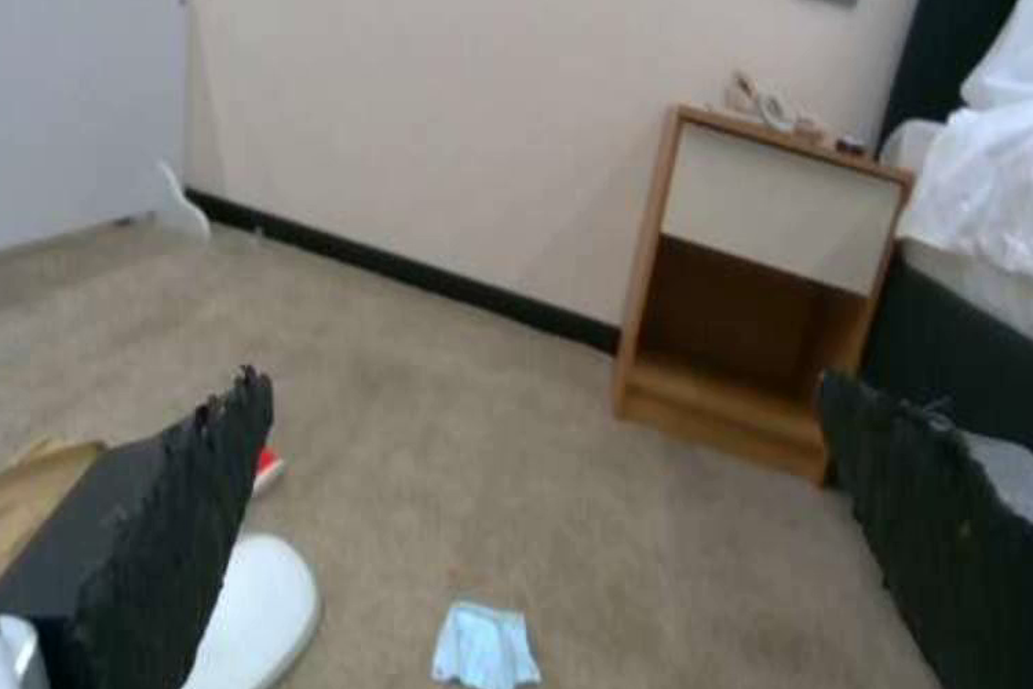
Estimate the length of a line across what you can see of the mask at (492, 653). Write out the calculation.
Actual size: about 11.2 cm
Opposite edges: (439, 631), (541, 674)
Size in pixels = sqrt((541 - 439)^2 + (674 - 631)^2) = 111 px
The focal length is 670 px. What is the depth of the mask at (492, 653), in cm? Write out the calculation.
Depth = focal length * actual size / size in pixels = 670 * 11.2 / 111 = 67.6 cm
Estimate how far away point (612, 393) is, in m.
1.32
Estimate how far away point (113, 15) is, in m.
1.34
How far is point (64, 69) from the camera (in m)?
1.25
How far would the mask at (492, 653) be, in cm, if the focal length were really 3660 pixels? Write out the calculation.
Depth = focal length * actual size / size in pixels = 3660 * 11.2 / 111 = 369.3 cm
